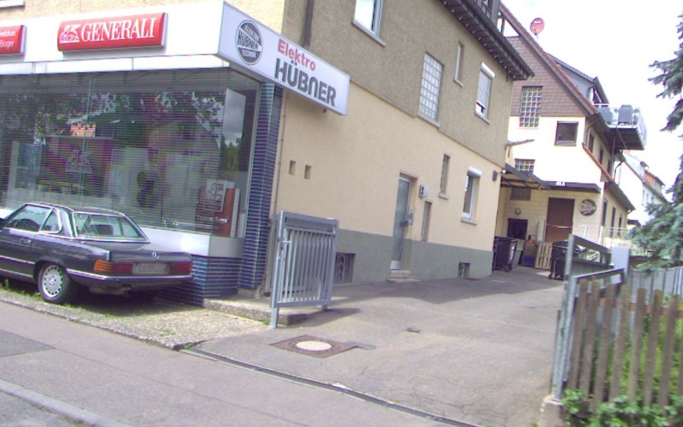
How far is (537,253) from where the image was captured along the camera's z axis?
2986 centimetres

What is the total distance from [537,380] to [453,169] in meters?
10.9

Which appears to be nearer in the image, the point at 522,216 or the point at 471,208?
the point at 471,208

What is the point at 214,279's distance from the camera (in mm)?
9802

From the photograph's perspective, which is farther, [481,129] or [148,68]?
[481,129]

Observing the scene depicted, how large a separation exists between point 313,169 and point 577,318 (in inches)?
279

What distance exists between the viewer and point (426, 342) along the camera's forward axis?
26.4 feet

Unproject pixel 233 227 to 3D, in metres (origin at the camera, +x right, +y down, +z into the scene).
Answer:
(-1.73, 0.23, 10.22)

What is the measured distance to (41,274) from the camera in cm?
876

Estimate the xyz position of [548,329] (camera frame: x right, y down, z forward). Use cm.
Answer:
(337, 181, 979)

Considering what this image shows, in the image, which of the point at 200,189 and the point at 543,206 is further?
the point at 543,206

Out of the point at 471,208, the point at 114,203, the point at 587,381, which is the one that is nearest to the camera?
the point at 587,381

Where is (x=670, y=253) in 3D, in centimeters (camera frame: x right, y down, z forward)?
(366, 42, 664)

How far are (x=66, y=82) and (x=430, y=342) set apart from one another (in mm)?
8582

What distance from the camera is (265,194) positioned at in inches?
403

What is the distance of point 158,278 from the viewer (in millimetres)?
8872

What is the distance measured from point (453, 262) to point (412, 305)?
6.64 meters

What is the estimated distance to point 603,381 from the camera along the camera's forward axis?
4.62m

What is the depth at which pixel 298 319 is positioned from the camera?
886cm

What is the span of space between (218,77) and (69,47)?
226 cm

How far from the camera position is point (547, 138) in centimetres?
3016

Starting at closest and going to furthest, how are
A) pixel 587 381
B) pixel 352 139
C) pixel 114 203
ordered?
1. pixel 587 381
2. pixel 114 203
3. pixel 352 139

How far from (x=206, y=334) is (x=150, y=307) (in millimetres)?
2181
